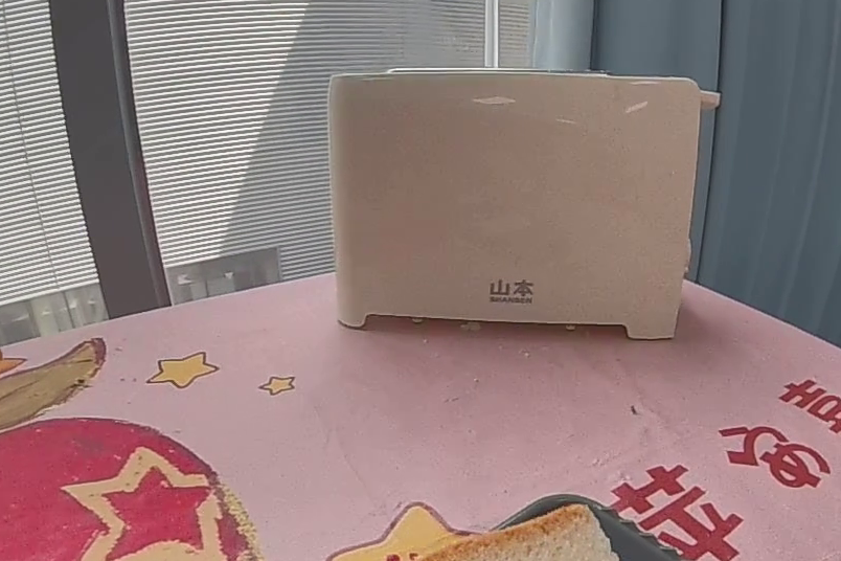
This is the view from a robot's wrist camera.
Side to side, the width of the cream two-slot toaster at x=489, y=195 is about 14.7 cm.
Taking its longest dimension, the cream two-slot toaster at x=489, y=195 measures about 21.8 cm.
